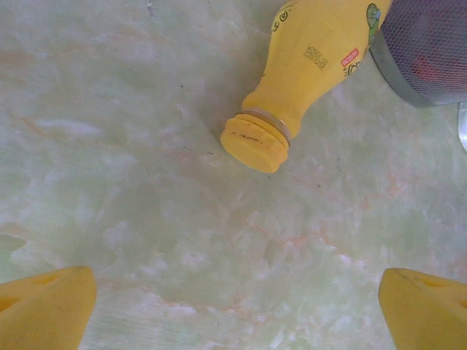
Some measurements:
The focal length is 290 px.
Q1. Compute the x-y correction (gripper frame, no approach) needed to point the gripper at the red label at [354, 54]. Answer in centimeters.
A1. Right 7.2 cm, up 5.1 cm.

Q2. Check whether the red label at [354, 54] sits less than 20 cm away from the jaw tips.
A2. Yes.

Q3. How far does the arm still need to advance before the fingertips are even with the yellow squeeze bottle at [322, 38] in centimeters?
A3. Roughly 12.0 cm.

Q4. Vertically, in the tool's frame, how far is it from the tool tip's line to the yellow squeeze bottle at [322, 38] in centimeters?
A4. Up 6.1 cm.

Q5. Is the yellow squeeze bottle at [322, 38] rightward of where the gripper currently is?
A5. Yes.

